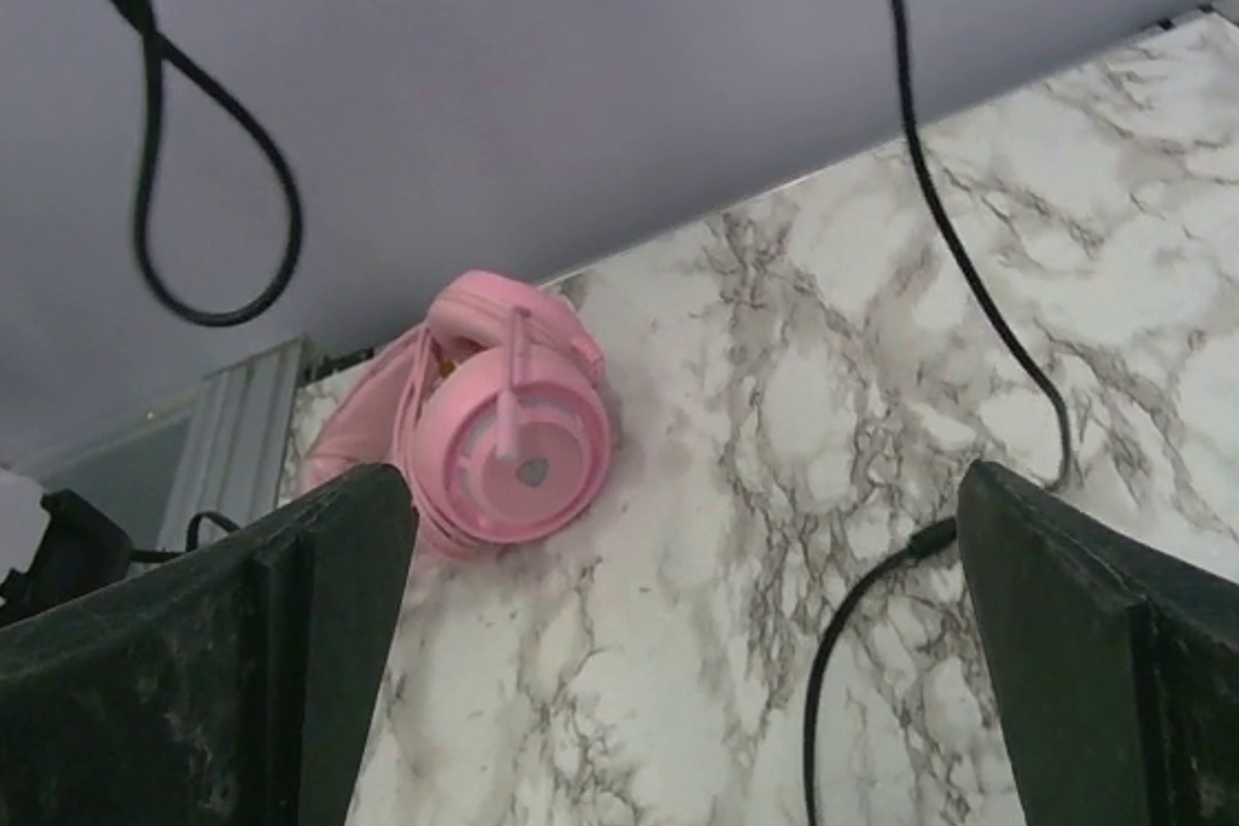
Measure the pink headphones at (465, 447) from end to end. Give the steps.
Real size ≈ 14.6 cm
Edge pixels: (422, 541), (537, 290)
Size in pixels = √((537 − 422)² + (541 − 290)²) = 276 px
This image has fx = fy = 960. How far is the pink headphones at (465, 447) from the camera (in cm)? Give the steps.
Depth = focal length × real size / size in pixels = 960 × 14.6 / 276 = 50.8 cm
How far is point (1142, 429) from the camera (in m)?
0.456
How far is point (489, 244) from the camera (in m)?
0.724
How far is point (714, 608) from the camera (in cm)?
47.0
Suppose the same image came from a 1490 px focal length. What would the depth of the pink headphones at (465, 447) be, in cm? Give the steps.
Depth = focal length × real size / size in pixels = 1490 × 14.6 / 276 = 78.8 cm
